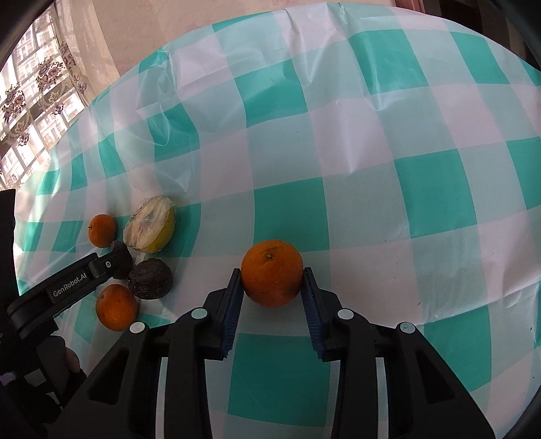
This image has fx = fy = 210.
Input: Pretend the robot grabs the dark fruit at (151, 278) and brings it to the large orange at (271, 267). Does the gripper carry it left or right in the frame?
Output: Right.
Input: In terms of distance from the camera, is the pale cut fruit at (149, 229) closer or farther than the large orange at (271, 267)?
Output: Farther.
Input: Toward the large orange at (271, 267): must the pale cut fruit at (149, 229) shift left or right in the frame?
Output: Right.
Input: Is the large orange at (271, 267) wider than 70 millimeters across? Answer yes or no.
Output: No.
